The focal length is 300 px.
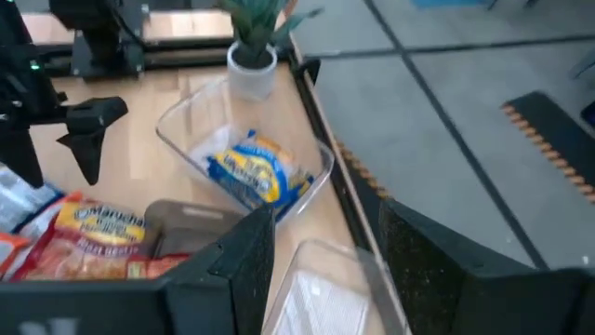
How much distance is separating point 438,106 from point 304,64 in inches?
59.70

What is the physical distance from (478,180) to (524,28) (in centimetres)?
178.7

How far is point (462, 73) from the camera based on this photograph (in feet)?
6.848

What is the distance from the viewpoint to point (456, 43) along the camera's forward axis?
7.419ft

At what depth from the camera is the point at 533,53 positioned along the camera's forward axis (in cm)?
236.8

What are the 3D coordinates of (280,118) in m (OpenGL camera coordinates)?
(-0.036, 0.093, -0.603)

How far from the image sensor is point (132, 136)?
1.741ft

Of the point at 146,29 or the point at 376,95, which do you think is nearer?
the point at 146,29

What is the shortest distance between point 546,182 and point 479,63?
3.135 feet

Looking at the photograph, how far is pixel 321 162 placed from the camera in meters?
0.564

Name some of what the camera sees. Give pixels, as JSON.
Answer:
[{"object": "clear bin", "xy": [177, 130]}]

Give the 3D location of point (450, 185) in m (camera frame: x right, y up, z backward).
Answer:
(0.810, -0.109, -1.606)

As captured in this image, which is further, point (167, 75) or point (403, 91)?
point (403, 91)

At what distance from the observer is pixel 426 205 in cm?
152.0

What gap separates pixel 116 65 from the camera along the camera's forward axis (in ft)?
1.883

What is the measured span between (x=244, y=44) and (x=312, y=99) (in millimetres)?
176

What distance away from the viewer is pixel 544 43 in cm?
247.2

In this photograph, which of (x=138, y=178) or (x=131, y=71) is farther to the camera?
(x=131, y=71)
